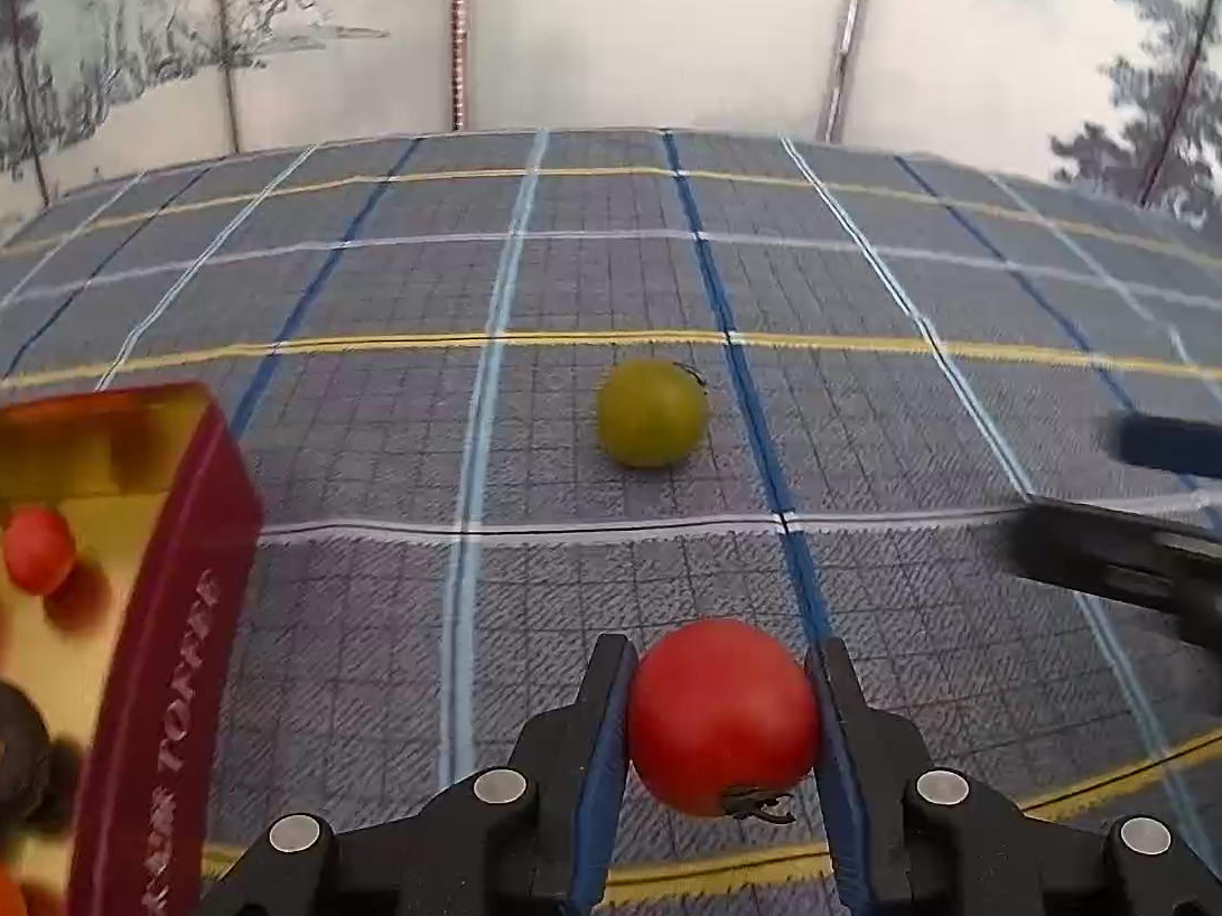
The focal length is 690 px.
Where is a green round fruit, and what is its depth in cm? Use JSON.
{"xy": [650, 413], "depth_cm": 22.0}
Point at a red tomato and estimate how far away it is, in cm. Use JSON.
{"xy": [723, 718], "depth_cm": 9.3}
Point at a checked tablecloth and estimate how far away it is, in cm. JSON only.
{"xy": [939, 279], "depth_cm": 38.3}
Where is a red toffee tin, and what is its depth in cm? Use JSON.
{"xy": [155, 648], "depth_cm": 12.0}
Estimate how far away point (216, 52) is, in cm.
72.7
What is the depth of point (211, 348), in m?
0.26
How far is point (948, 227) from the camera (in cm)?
45.3
